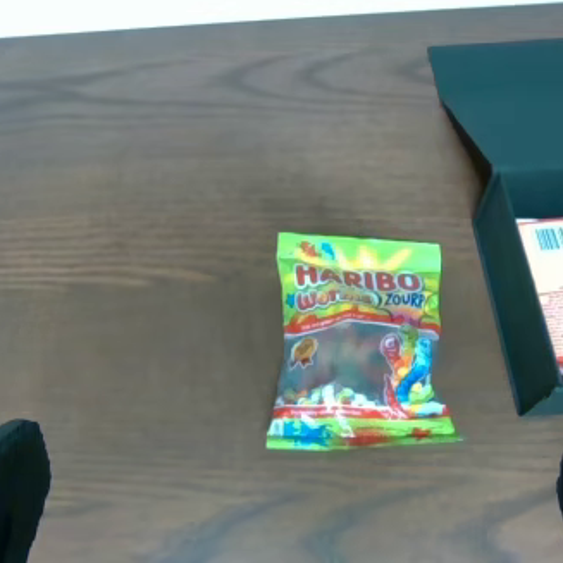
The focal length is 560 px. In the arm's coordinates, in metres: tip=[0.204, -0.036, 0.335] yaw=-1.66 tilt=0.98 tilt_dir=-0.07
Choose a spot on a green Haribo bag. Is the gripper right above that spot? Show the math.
Green Haribo bag: pixel (358, 340)
Going straight down, the gripper lands at: (308, 548)
Offset right in the image ≈ 0.039 m
Offset up in the image ≈ 0.143 m
Image right, in the arm's axes = (cos(yaw), sin(yaw)) = (cos(-1.66), sin(-1.66)) = (-0.089, -0.996)
Image up, in the arm's axes = (-sin(yaw), cos(yaw)) = (0.996, -0.089)
Move = offset right * image right + offset up * image up = 0.039 * (-0.089, -0.996) + 0.143 * (0.996, -0.089) = (0.139, -0.052) m
Target = tip + move = (0.204, -0.036) + (0.139, -0.052) = (0.343, -0.088) m
Distance to move = sqrt(0.139^2 + (-0.052)^2) = 0.148 m
Lined up (within 0.02 m)? 0.148 >= 0.02, so no
